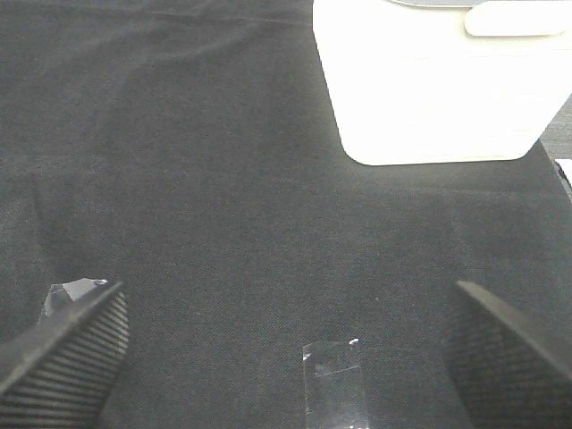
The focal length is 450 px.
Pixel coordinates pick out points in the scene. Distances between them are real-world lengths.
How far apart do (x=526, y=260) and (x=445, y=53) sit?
0.211 m

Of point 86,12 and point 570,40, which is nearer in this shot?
point 570,40

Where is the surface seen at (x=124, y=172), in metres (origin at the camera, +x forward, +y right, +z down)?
(0.464, -0.167, -0.027)

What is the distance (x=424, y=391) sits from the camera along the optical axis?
348mm

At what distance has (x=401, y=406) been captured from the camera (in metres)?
0.340

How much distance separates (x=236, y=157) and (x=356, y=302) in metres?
0.204

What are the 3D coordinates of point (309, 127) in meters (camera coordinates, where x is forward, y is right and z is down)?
(0.528, 0.028, -0.085)

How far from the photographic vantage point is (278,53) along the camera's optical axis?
24.28 inches

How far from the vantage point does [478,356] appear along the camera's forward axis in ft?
0.326

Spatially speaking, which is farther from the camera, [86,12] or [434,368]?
[86,12]

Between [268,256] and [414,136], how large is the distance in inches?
7.71

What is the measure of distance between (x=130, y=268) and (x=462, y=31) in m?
0.343

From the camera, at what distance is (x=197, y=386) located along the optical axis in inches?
13.37

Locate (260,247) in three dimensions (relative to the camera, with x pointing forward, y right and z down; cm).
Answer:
(42.0, -2.4, 4.5)

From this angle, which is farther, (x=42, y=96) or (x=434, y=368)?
(x=42, y=96)

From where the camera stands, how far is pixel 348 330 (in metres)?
0.375

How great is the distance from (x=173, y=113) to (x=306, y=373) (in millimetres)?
330

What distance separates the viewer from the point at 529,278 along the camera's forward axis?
1.371ft

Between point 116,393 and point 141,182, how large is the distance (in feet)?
0.672

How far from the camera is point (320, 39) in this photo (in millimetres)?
596

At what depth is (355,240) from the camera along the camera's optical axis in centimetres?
43.1
